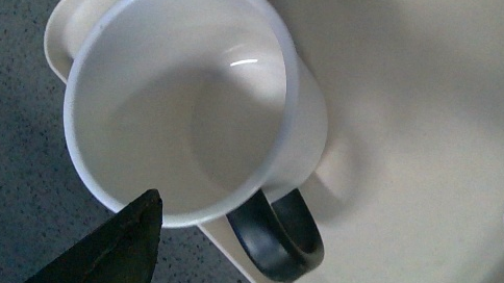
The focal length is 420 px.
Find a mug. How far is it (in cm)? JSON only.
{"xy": [194, 103], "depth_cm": 23.8}
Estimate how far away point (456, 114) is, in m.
0.207
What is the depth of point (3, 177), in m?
0.262
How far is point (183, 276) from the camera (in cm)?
22.1
